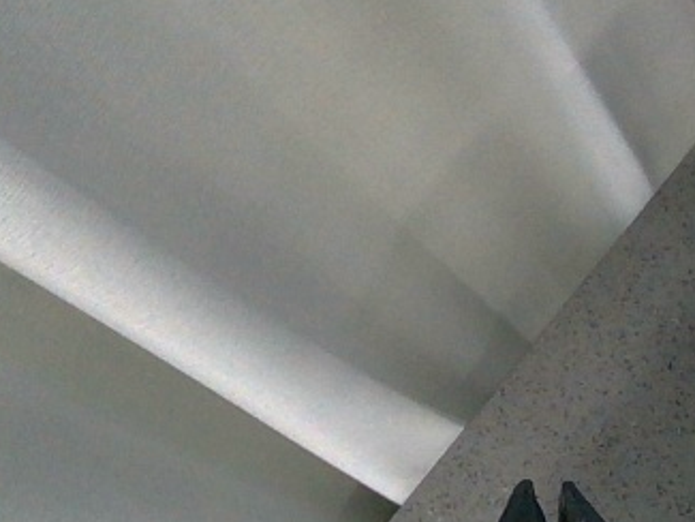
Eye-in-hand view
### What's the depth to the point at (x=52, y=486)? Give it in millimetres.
332 millimetres

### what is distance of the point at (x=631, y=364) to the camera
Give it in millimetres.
382 millimetres

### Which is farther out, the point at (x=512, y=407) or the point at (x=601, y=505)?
the point at (x=512, y=407)

